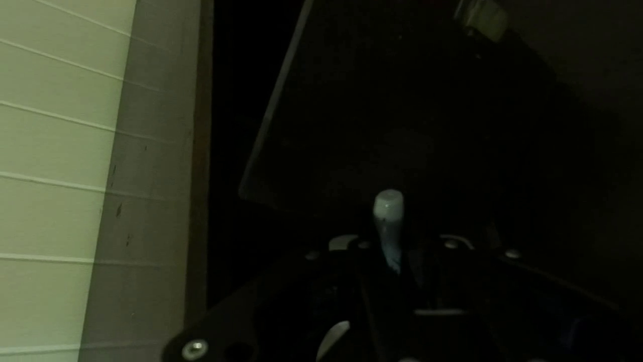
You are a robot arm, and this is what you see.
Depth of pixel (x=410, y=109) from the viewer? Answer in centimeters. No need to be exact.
Around 22 centimetres.
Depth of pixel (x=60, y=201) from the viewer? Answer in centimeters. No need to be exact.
Around 40 centimetres.
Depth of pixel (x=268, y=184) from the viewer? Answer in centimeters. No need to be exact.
Around 19 centimetres.
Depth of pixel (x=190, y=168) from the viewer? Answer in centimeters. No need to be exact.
Around 18 centimetres.
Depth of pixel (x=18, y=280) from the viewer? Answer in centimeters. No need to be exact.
Around 35 centimetres.
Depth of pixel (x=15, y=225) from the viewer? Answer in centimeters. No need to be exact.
Around 36 centimetres.
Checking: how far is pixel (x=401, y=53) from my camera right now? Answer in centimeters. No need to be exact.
Around 20 centimetres.
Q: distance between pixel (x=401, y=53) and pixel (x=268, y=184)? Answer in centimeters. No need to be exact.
Around 10 centimetres.
